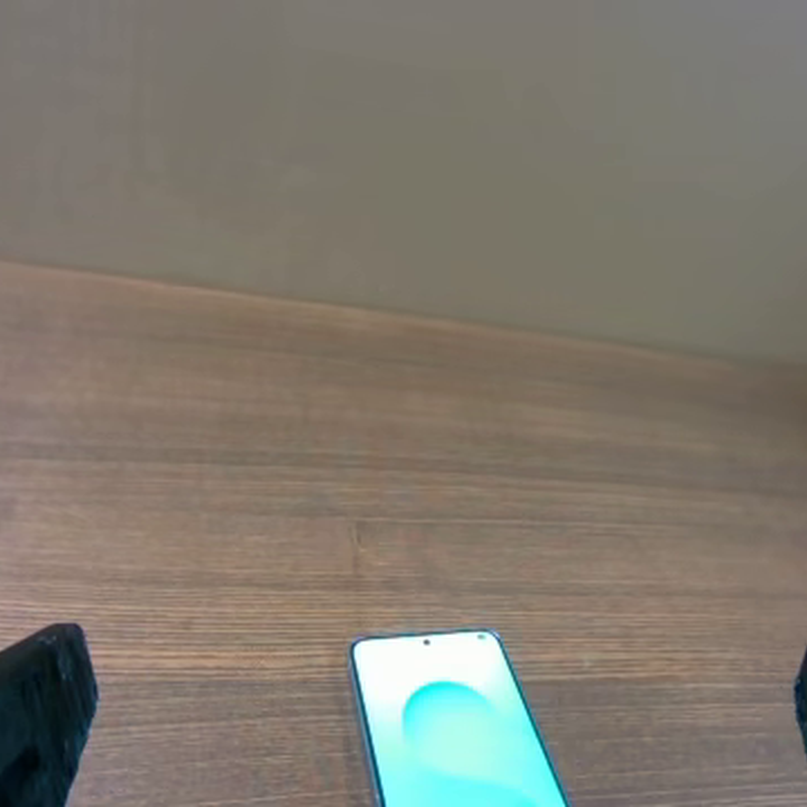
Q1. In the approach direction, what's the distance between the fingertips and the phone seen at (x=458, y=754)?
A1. 11.7cm

